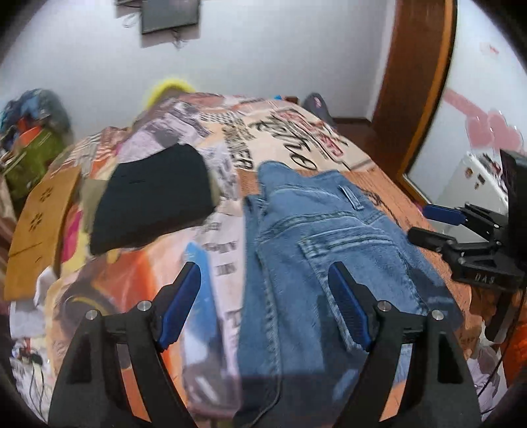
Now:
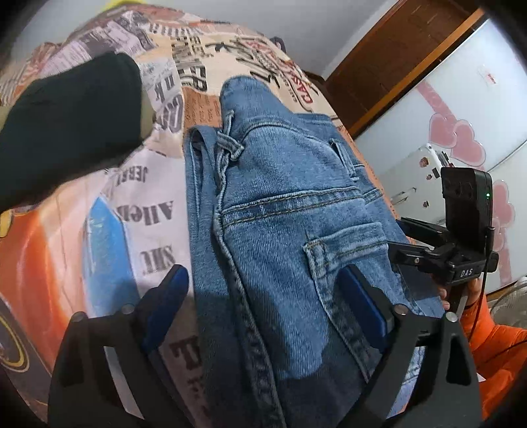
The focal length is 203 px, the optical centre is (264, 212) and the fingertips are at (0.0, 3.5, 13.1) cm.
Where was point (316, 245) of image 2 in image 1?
[306, 240]
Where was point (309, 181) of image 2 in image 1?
[302, 211]
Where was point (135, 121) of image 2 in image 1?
[208, 195]
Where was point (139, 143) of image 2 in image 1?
[213, 209]
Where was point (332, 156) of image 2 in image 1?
[326, 197]
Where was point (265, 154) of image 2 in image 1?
[277, 204]
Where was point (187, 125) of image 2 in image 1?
[243, 194]
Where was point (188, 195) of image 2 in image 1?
[245, 236]
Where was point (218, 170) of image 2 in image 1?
[258, 218]
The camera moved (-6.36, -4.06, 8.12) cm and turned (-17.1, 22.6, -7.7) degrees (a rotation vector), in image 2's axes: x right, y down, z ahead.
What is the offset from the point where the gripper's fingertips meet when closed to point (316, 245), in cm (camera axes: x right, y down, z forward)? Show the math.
In image 1: (306, 240)
Lens distortion: small
With the camera's turn undone = (306, 240) rotated by (17.1, -22.6, 7.7) degrees = (225, 178)
Shift in x = 225 - 316 = -91 px
Pixels from centre = 225 - 264 = -39 px
Depth = (focal length * move right - pixels from centre * move ahead) / shift = (203 * (-6.36) - (-39) * 8.12) / (-91) = (-1291.08 - (-316.68)) / (-91) = -974.4 / (-91) = 10.7 cm
Right of the camera = (x - centre x) * depth / focal length = (316 - 264) * 10.7 / 203 = 2.7 cm
Down from the camera = (y - centre y) * depth / focal length = (245 - 212) * 10.7 / 203 = 1.7 cm
Offset = (right, down, depth) - fingertips = (2.7, 1.7, 10.7) - (0.0, 3.5, 13.1) = (2.7, -1.8, -2.4) cm
Is that point where the fingertips would close? no
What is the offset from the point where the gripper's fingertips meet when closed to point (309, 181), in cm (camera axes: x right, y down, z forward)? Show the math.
In image 1: (302, 211)
Lens distortion: small
With the camera's turn undone = (302, 211) rotated by (17.1, -22.6, 7.7) degrees = (224, 148)
Shift in x = 224 - 309 = -85 px
Pixels from centre = 224 - 264 = -40 px
Depth = (focal length * move right - pixels from centre * move ahead) / shift = (203 * (-6.36) - (-40) * 8.12) / (-85) = (-1291.08 - (-324.8)) / (-85) = -966.28 / (-85) = 11.4 cm
Right of the camera = (x - centre x) * depth / focal length = (309 - 264) * 11.4 / 203 = 2.5 cm
Down from the camera = (y - centre y) * depth / focal length = (181 - 212) * 11.4 / 203 = -1.7 cm
Offset = (right, down, depth) - fingertips = (2.5, -1.7, 11.4) - (0.0, 3.5, 13.1) = (2.5, -5.2, -1.7) cm
Is that point where the fingertips would close? no
